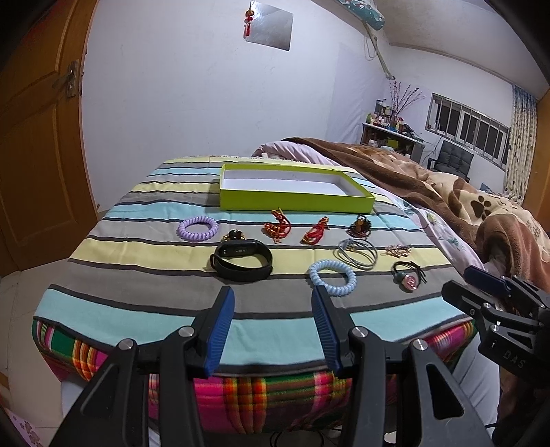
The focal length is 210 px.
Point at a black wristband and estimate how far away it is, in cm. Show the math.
Location: (232, 249)
Opposite edges: (210, 260), (272, 260)
Apparent size = 272 - 210 = 62 px
Actual size: about 6.8 cm
Depth = focal length * actual size / apparent size = 210 * 6.8 / 62 = 23.0 cm
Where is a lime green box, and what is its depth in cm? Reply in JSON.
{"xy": [249, 180], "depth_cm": 43.6}
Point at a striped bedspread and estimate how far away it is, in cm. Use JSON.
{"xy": [134, 281], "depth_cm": 18.3}
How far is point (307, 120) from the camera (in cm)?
168.1
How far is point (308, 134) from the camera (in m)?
1.776
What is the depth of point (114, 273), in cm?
18.5
